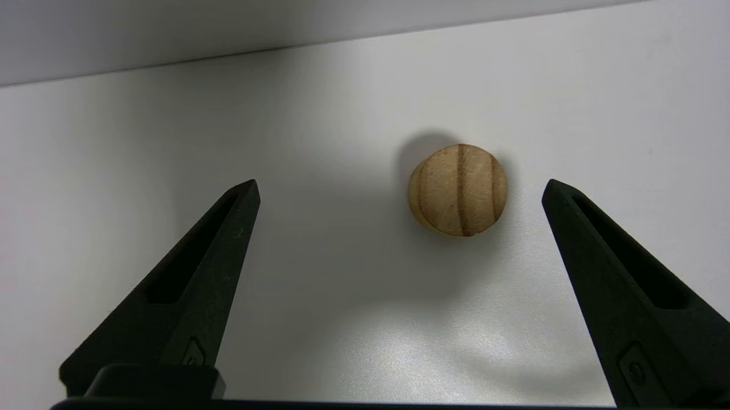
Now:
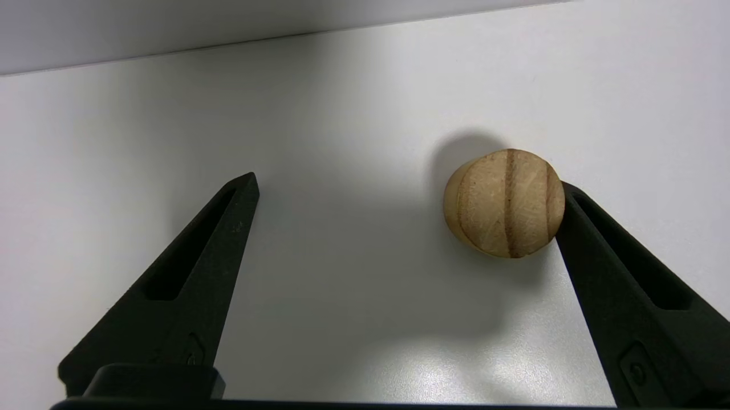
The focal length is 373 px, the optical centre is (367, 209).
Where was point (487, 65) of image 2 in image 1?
[443, 73]
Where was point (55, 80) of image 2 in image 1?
[52, 90]
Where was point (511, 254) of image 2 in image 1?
[463, 232]
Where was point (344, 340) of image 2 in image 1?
[323, 316]
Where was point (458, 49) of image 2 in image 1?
[418, 60]
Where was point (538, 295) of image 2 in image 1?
[493, 271]
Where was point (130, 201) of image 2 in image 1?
[125, 199]
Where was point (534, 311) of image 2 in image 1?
[489, 286]
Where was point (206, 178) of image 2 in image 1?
[196, 177]
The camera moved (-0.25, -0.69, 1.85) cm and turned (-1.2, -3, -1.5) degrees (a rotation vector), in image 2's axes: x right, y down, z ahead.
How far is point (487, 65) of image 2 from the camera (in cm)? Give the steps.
Same point in image 1: (443, 73)
Lens distortion: small
With the camera's turn undone = (443, 73) rotated by (1.2, 3, 1.5) degrees = (468, 65)
Shift in x = 468 − 487 = -19 px
Pixels from centre = 468 − 367 = 101 px
Depth = (focal length × move right − pixels from centre × move ahead) / shift = (373 × (-0.25) − 101 × 1.85) / (-19) = (-93.25 − 186.85) / (-19) = -280.1 / (-19) = 14.7 cm
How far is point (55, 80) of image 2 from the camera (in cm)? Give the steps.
Same point in image 1: (52, 90)
Lens distortion: small
With the camera's turn undone = (52, 90) rotated by (1.2, 3, 1.5) degrees = (85, 79)
Shift in x = 85 − 55 = 30 px
Pixels from centre = 85 − 367 = -282 px
Depth = (focal length × move right − pixels from centre × move ahead) / shift = (373 × (-0.25) − (-282) × 1.85) / 30 = (-93.25 − (-521.7)) / 30 = 428.45 / 30 = 14.3 cm
